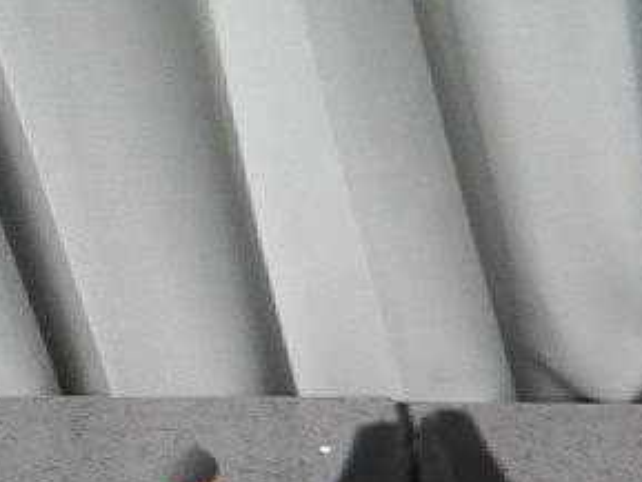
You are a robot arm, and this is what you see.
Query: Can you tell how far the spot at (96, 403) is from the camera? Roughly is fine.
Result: 684 mm.
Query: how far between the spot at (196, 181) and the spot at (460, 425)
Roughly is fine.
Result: 521 mm.
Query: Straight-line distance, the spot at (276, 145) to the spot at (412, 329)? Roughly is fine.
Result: 126 mm.
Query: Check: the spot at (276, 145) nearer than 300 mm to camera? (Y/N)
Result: N.
